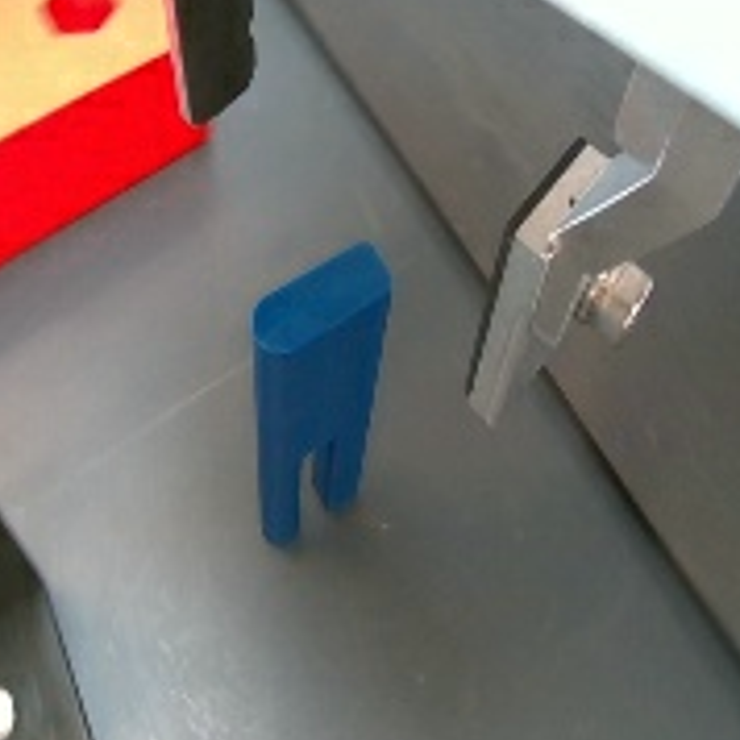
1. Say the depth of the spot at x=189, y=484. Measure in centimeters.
I'd estimate 25 centimeters.
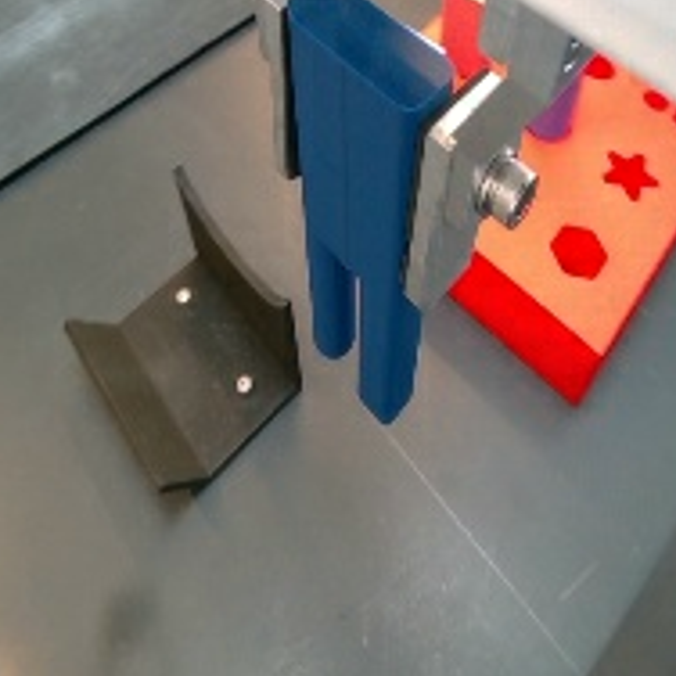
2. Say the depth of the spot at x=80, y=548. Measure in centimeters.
I'd estimate 34 centimeters.
